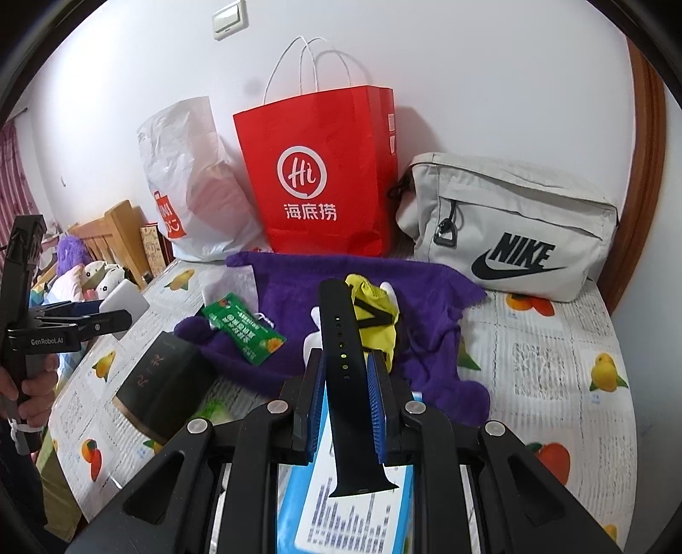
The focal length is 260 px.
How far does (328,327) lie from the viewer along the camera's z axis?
0.141 meters

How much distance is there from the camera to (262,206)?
1.435 feet

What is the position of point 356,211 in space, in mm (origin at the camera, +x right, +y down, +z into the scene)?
(15, -115, 371)

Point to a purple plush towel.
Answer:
(408, 307)

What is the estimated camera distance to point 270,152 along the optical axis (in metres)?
0.355

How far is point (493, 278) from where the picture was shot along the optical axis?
1.067ft

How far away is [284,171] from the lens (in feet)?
1.207

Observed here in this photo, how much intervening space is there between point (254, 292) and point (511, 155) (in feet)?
1.581

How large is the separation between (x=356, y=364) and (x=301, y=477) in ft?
0.358

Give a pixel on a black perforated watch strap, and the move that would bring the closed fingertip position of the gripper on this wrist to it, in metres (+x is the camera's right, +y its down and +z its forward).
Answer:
[341,366], offset (-0.004, -0.001, -0.010)

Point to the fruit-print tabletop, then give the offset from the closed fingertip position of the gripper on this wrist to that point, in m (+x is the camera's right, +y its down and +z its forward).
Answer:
(554, 366), offset (0.255, 0.058, 0.110)

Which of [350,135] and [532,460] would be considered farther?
[350,135]

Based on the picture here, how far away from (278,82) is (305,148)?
0.211 m

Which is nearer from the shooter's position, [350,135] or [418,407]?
[418,407]

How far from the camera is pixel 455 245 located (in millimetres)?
330

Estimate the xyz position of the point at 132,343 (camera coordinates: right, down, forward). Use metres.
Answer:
(-0.377, 0.095, 0.340)

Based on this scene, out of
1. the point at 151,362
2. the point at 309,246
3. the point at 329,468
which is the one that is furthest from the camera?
the point at 309,246

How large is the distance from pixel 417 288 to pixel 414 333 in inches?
2.95

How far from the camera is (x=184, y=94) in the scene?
1.375 ft

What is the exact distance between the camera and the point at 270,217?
0.447 meters
